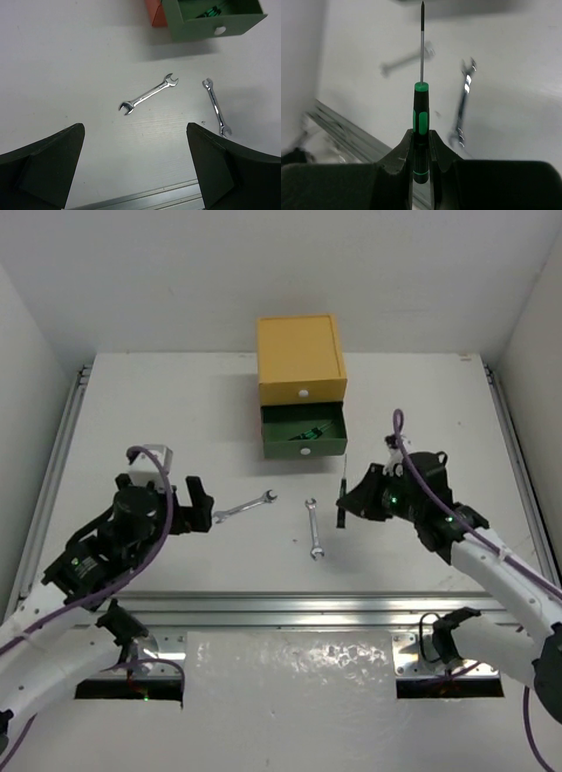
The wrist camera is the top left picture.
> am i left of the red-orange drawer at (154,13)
Yes.
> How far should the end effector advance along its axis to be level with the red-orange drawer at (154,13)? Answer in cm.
33.3 cm.
